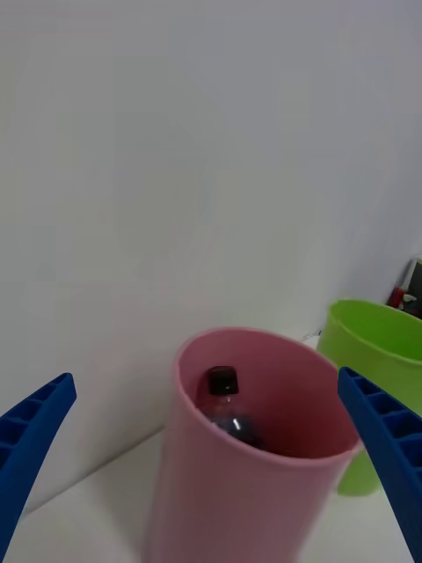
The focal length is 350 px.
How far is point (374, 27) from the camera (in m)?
0.475
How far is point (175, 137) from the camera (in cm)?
30.6
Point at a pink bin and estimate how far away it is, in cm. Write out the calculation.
Position in the image: (207, 493)
Edges: (165, 440), (342, 470)
Size in the image = √((342 − 165)² + (470 − 440)²) = 180 px
Actual size ≈ 13.7 cm
Distance from the camera = focal length × actual size / size in the image = 350 × 13.7 / 180 = 26.6 cm
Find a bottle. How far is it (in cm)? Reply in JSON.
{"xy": [223, 403], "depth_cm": 36.2}
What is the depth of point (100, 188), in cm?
27.4
